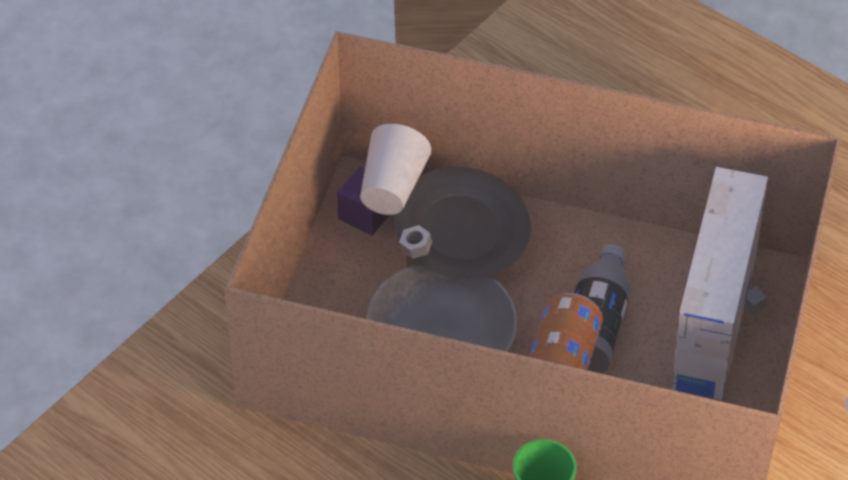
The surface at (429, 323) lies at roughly 2.56 m from the camera.
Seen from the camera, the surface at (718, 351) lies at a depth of 2.41 m.
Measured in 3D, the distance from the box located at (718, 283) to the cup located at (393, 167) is 0.41 m.
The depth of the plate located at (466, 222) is 2.59 m.
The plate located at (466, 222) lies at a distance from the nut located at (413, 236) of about 0.08 m.
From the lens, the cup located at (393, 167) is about 2.55 m away.
